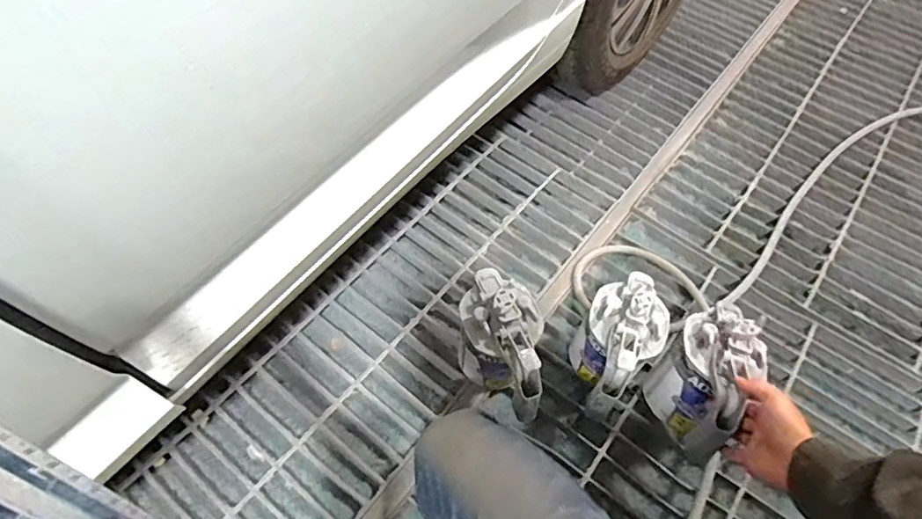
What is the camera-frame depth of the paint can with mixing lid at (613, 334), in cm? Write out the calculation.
Opposite edges: (647, 274), (592, 384)
Physical size across the view: about 17.8 cm
Apparent size = sqrt((647 - 592)^2 + (384 - 274)^2) = 123 px
Focal length: about 530 px
Depth = focal length * physical size / apparent size = 530 * 17.8 / 123 = 76.7 cm
